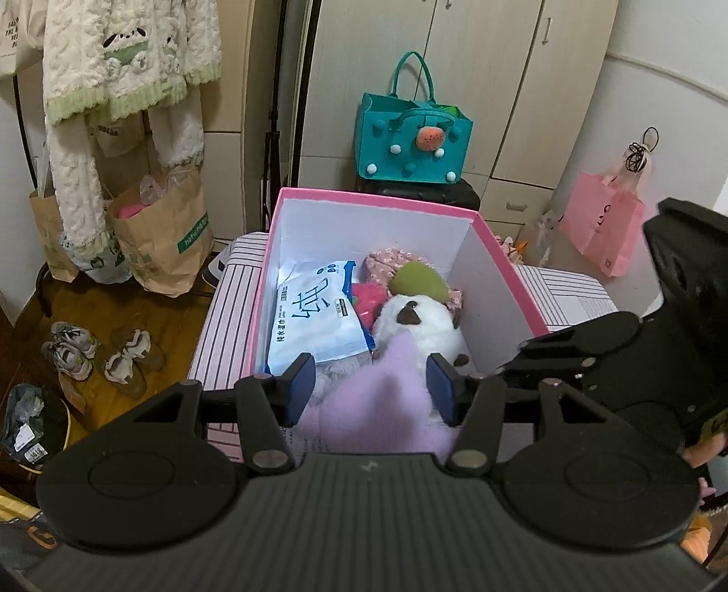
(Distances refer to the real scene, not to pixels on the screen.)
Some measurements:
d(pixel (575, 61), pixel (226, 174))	128 cm
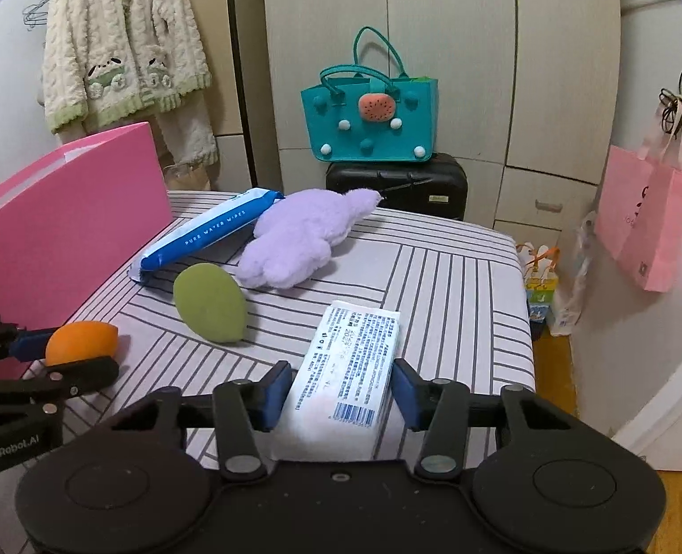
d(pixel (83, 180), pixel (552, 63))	101 cm
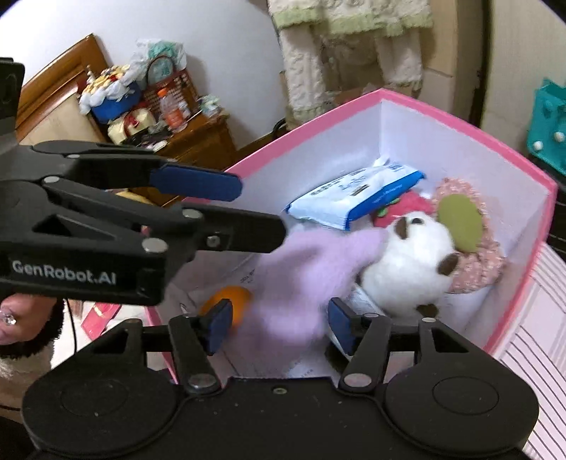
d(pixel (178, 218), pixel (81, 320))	71 cm
